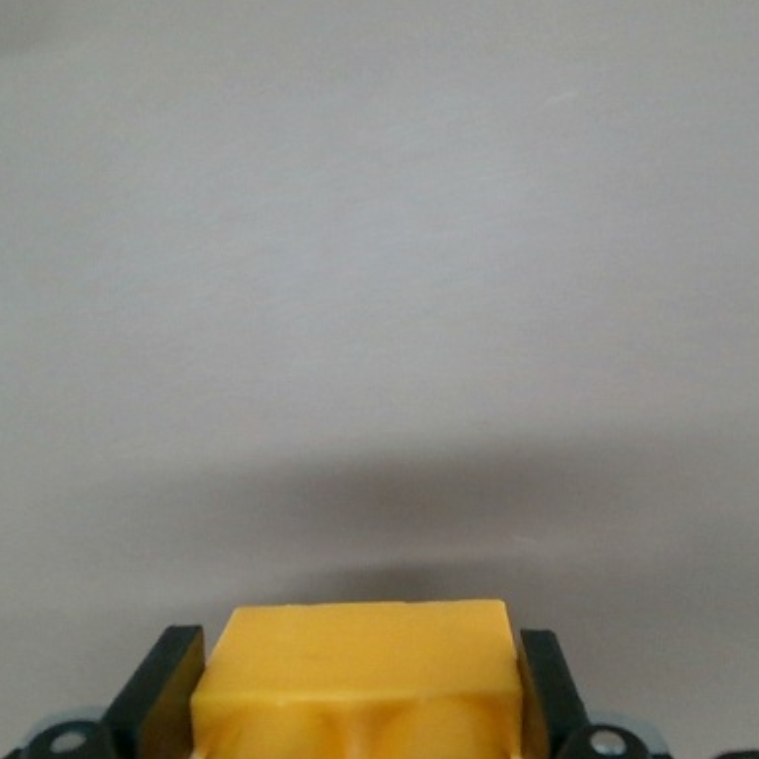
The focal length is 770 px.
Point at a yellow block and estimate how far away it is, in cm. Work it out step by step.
Pixel: (347, 720)
Edge pixels: (194, 720), (519, 720)
Apparent size = 519 - 194 = 325 px
Real size ~ 6.0 cm
Depth = focal length * real size / apparent size = 770 * 6.0 / 325 = 14.2 cm
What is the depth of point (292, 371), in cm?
26.6
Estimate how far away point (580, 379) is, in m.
0.268
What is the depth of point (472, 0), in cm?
26.3
